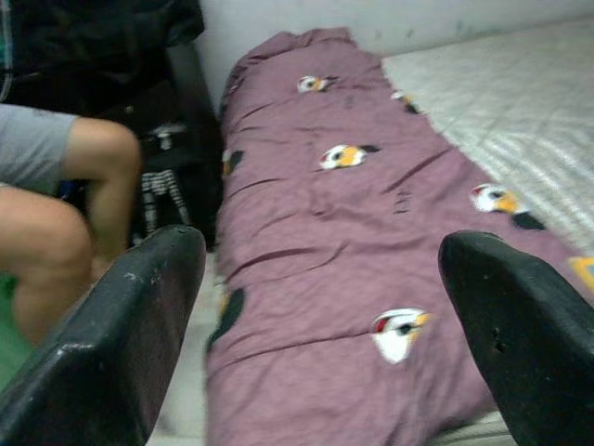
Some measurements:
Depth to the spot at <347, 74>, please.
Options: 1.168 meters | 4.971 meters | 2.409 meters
1.168 meters
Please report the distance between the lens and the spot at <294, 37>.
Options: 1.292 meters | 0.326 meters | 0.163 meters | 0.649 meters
1.292 meters
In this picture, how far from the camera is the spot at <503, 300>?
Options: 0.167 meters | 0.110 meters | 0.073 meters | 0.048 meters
0.073 meters
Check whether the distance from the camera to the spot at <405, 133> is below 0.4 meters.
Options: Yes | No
No
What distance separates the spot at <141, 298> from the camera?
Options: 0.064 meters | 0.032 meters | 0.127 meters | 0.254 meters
0.064 meters
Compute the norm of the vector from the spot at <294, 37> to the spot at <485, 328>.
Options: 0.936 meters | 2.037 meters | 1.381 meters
1.381 meters
